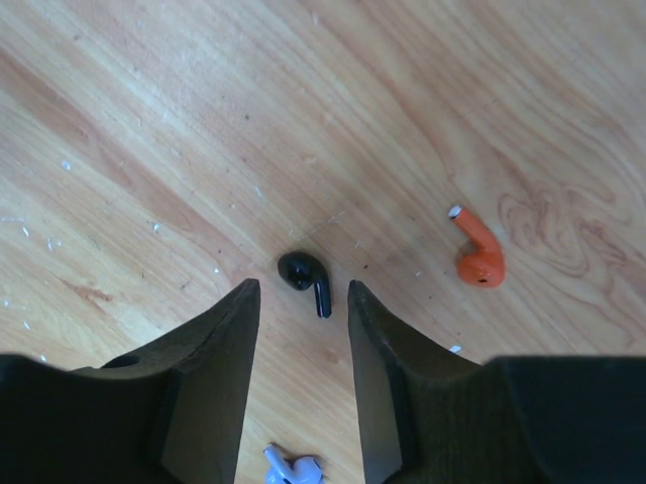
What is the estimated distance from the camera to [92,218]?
157mm

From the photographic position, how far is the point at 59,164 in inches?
5.84

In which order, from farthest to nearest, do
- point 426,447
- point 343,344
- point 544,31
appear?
point 343,344
point 544,31
point 426,447

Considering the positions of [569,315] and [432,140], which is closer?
[432,140]

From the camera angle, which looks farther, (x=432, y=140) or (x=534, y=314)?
(x=534, y=314)

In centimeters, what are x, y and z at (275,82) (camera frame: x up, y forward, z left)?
(5.1, 12.7, 1.5)

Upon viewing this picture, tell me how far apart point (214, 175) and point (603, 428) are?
0.134 m

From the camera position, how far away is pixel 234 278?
16.4 centimetres

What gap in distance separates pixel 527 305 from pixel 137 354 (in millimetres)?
141

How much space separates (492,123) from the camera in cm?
12.6

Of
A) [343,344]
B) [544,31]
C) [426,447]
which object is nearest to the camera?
[426,447]

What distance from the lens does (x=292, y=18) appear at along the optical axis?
0.118 m

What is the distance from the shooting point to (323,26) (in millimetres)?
118

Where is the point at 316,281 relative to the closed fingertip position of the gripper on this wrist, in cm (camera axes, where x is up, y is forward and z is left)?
(0.3, 0.6, -0.5)

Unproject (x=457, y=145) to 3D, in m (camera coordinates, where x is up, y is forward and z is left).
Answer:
(0.031, 0.130, -0.046)

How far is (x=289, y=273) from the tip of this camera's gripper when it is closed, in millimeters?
9

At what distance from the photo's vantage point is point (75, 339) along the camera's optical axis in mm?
189

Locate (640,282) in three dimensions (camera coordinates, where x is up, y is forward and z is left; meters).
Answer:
(-0.016, 0.145, -0.120)

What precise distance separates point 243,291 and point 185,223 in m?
0.044

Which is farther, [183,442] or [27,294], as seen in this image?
[27,294]

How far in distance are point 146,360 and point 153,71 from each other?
98 mm

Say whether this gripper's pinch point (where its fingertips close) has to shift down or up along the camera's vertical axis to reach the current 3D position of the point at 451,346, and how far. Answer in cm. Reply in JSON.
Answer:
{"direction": "down", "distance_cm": 2.6}

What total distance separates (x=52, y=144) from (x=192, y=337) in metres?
0.106

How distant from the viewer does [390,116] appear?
0.421ft

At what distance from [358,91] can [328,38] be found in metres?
0.018

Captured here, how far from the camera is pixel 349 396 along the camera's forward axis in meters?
0.188

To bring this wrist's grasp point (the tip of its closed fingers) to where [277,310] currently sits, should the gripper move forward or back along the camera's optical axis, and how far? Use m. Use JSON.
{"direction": "forward", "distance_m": 0.020}
